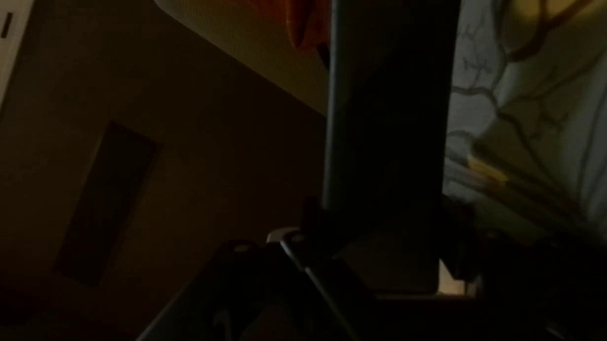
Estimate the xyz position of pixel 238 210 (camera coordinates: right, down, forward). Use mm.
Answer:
(-307, 191, 1723)

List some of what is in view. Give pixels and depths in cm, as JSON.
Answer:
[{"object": "remote", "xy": [392, 115], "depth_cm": 13.5}]

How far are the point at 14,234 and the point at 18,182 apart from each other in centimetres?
31.9

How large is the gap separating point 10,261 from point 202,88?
5.044ft

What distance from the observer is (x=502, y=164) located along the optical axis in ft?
0.44

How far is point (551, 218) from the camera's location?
118 millimetres

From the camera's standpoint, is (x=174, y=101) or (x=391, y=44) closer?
(x=391, y=44)

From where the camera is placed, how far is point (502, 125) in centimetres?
13.3

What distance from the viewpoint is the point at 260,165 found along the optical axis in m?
1.61

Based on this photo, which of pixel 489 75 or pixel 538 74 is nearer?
pixel 538 74

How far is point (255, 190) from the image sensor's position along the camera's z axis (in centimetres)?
167.0

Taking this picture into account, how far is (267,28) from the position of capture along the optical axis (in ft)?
2.79

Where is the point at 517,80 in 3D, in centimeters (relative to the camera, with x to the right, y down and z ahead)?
(7.6, -3.2, 12.6)

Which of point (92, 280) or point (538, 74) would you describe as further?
point (92, 280)

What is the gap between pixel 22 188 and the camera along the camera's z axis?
6.056 ft

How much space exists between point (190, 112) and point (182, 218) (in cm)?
54.3

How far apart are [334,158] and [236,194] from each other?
1.58 metres

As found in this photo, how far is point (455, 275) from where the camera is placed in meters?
0.14
